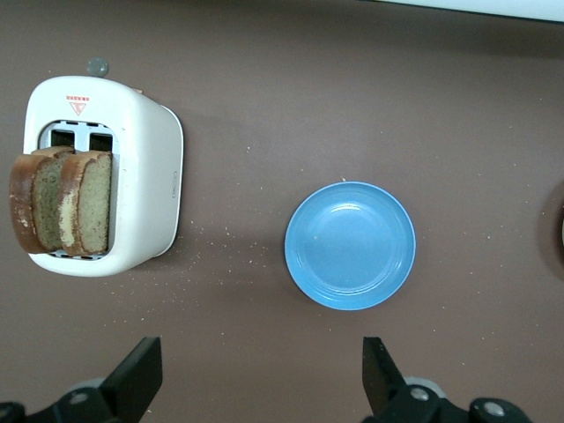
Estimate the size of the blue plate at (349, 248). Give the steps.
True span ≈ 19.8 cm
Edges: (285, 245), (415, 245)
Span in the image = 415 - 285 = 130 px
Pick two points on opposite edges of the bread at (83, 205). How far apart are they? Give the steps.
True span ≈ 9.9 cm
Edges: (81, 254), (86, 152)
Span in the image = sqrt((86 - 81)^2 + (254 - 152)^2) = 102 px
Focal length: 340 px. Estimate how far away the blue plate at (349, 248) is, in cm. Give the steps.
Depth = focal length * true span / span in the image = 340 * 19.8 / 130 = 51.8 cm
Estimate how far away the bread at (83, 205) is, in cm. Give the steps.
Depth = focal length * true span / span in the image = 340 * 9.9 / 102 = 33.0 cm
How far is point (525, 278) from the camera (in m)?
0.55
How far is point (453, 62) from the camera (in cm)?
51.9
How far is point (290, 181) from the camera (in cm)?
53.3
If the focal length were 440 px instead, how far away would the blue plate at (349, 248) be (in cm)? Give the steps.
Depth = focal length * true span / span in the image = 440 * 19.8 / 130 = 67.0 cm
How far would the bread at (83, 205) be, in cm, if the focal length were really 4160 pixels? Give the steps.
Depth = focal length * true span / span in the image = 4160 * 9.9 / 102 = 403.8 cm
